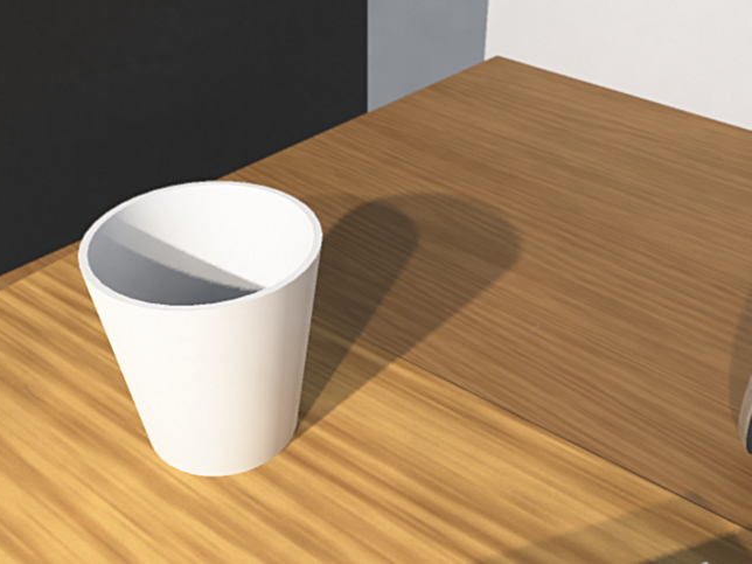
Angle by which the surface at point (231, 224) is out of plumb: 9 deg
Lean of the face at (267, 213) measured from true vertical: 9 deg
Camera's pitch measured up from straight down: 55 deg
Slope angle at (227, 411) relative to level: 82 deg
